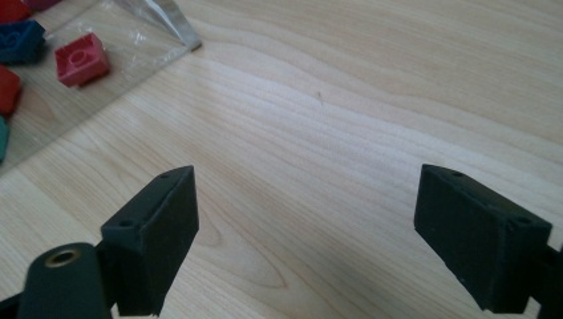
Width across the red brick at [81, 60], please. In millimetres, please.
Approx. 34 mm
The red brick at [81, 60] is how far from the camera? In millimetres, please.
Approx. 200 mm
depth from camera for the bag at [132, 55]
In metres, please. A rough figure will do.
Approx. 0.21 m
